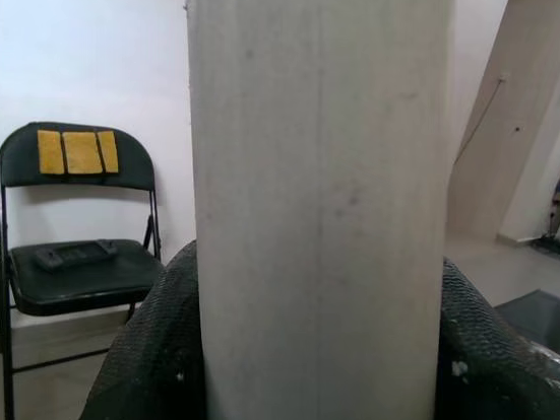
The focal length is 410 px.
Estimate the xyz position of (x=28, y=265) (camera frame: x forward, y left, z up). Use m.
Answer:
(0.997, 0.627, -0.138)

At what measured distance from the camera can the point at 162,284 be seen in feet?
0.232

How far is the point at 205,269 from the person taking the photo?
0.061m

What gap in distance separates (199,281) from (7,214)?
1216 mm

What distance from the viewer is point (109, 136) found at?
1.148 m

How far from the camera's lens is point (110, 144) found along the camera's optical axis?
1.149 m

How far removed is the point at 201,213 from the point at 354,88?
0.092ft

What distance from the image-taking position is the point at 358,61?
5.3cm

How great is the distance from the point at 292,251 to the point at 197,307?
21 millimetres

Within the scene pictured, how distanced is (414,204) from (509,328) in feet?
0.082

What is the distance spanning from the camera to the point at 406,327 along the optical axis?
58mm

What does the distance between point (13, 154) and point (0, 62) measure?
23.4cm

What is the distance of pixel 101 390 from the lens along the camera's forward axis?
57mm

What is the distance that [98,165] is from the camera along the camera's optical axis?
1.128 meters

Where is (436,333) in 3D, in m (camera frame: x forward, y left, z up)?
(0.062, -0.023, -0.018)

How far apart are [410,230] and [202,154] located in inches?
1.24

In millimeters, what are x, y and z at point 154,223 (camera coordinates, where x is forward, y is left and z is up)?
(1280, 395, -43)

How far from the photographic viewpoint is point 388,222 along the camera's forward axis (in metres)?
0.056
